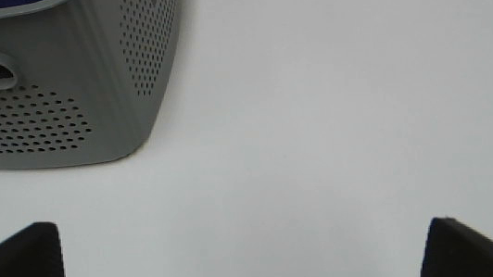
Q1. The grey perforated basket at pixel x=123, y=69 — depth? Tell me briefly.
A1. Around 394 mm.

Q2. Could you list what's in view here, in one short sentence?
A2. A grey container with rows of small holes sits on a plain white surface, with two dark gripper tips at the bottom corners.

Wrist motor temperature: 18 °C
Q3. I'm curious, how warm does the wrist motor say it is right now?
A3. The wrist motor reads 18 °C.

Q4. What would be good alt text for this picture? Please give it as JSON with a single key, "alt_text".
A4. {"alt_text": "A grey perforated basket at the upper left of a mostly empty white surface, with dark gripper tips in the lower corners."}

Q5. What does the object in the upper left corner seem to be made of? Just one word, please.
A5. Plastic

